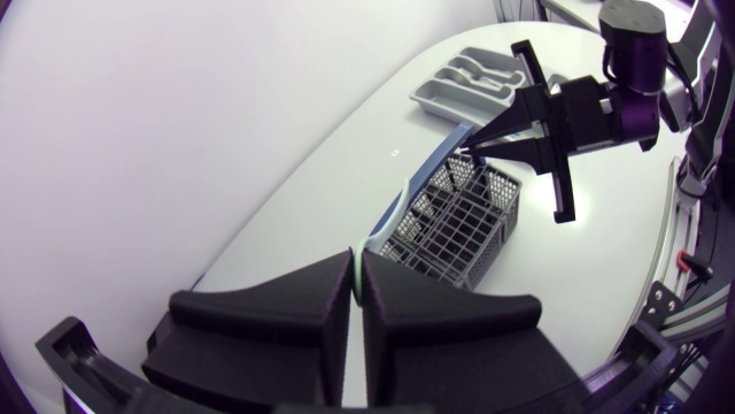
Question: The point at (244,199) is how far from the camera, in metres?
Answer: around 0.732 m

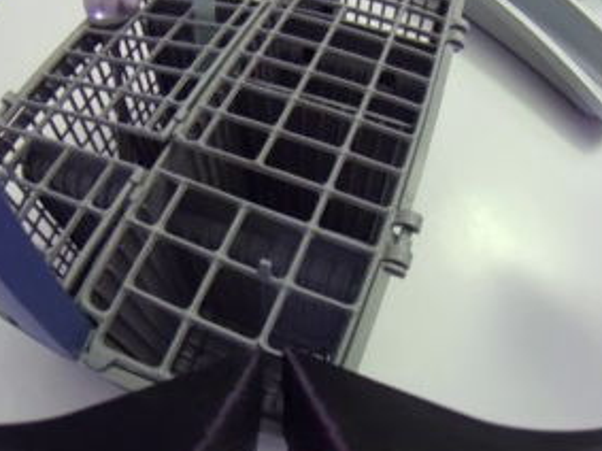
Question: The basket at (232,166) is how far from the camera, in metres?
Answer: around 0.143 m

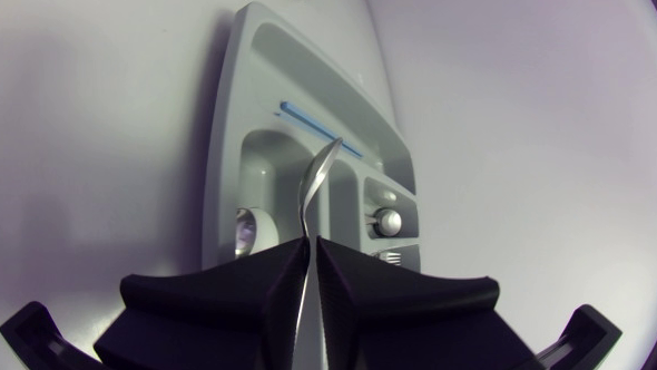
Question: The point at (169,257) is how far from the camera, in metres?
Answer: around 0.098 m

